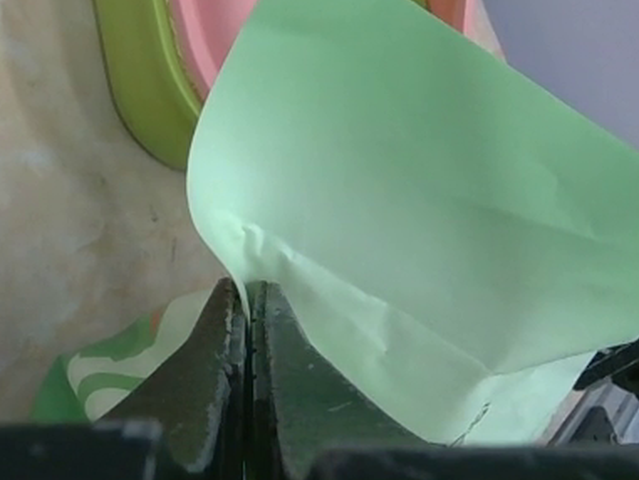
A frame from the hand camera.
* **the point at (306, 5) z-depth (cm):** 11.7
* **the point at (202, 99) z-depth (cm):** 34.7
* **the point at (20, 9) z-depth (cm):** 37.8
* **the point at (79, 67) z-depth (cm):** 39.8
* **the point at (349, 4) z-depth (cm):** 11.6
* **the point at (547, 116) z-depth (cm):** 12.2
